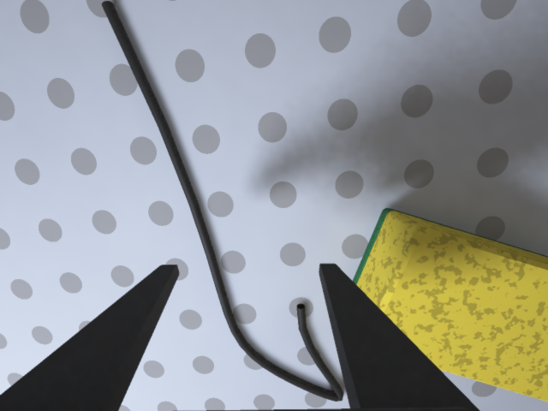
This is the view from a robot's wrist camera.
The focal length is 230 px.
[request] How far does the camera sit from the sponge near x=462, y=300? Give it in cm. Roughly is fine. Leave out the unit.
[reply] 10
[request] Range to point x=389, y=120? Give it in cm. Roughly is fine. Leave out the unit.
[reply] 12
[request] What depth does the camera see point x=186, y=16 at? Give it in cm. Roughly is fine. Leave out the unit.
[reply] 12
